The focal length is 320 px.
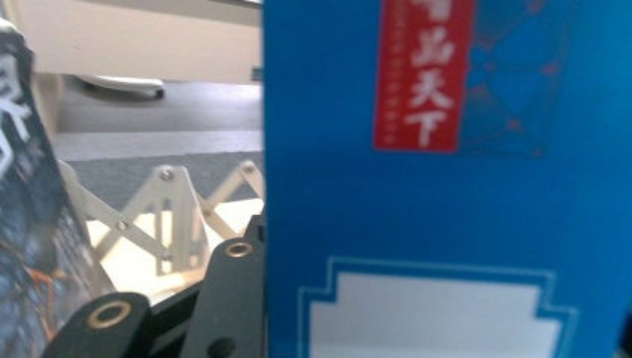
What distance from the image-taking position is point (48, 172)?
184mm

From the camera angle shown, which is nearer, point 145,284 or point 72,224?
point 72,224

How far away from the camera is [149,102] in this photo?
178.0 centimetres

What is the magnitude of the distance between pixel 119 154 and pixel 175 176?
136.2cm

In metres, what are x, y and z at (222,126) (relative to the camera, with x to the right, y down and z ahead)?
(-0.514, -0.291, 1.773)

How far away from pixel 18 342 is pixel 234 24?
1.38 m

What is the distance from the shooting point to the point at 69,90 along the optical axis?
1.66 m

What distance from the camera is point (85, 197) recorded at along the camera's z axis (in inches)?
9.19

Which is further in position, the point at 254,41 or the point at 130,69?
the point at 254,41

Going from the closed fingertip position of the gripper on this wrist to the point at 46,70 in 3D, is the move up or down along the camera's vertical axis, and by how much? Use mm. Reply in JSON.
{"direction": "up", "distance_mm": 394}

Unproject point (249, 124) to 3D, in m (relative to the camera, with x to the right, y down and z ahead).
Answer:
(-0.384, -0.314, 1.859)

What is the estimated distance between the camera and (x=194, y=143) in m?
1.59

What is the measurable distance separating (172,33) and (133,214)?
1.21m

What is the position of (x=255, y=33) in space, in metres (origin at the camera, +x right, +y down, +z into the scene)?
(-0.259, -0.618, 1.370)

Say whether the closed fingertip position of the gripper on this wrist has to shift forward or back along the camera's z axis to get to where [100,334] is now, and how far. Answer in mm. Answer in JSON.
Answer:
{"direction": "back", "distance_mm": 55}

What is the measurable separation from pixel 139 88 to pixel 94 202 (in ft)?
5.68

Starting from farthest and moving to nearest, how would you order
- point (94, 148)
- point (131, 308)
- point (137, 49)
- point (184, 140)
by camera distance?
point (184, 140)
point (94, 148)
point (137, 49)
point (131, 308)

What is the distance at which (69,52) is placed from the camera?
1.14 meters

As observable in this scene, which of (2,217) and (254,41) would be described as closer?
(2,217)

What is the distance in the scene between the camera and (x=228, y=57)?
139.2 cm

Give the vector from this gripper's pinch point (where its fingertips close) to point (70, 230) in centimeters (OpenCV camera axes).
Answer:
(-16.9, 2.6, 9.4)

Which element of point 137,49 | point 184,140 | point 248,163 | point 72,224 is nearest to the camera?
point 72,224

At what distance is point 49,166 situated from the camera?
0.609 feet

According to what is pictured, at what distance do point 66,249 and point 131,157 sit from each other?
136.9cm

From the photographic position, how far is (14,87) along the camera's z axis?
0.15 meters

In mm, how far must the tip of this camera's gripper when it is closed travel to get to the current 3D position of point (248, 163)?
191

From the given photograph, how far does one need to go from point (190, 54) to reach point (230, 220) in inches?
44.22
